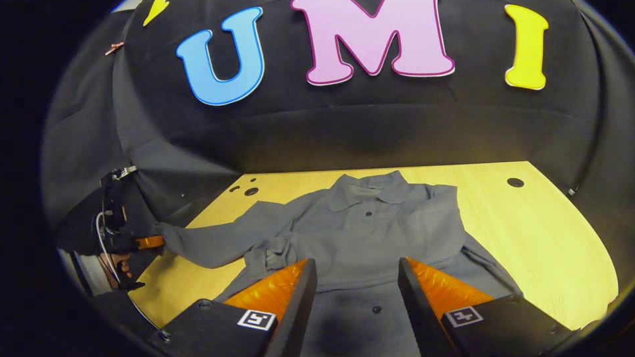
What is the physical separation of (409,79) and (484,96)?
20.9cm

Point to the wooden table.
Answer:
[544, 239]

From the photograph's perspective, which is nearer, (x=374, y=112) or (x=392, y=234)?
(x=392, y=234)

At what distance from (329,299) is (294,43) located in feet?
1.93

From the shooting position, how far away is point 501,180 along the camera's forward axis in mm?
433

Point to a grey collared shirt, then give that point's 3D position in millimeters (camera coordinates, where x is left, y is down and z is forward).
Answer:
(366, 239), at (-90, 134, 384)

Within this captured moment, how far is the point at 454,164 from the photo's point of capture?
56.0 centimetres

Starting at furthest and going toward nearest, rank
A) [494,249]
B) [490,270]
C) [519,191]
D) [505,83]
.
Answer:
[519,191], [505,83], [494,249], [490,270]

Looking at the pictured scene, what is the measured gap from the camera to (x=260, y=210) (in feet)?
1.88

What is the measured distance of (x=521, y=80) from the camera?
0.959 ft

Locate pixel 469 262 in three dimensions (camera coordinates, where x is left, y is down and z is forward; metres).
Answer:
(-0.250, 0.167, 0.265)

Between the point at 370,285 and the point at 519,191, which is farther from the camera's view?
the point at 519,191

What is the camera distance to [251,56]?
17.66 inches

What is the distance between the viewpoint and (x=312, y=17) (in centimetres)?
34.8

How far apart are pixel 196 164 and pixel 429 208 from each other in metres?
0.84

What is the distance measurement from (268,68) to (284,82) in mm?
63

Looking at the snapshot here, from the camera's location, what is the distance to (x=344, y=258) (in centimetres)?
33.9

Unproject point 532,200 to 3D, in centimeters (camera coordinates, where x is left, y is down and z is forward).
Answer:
(-51.9, 7.0, 31.5)

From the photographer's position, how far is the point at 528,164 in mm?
441
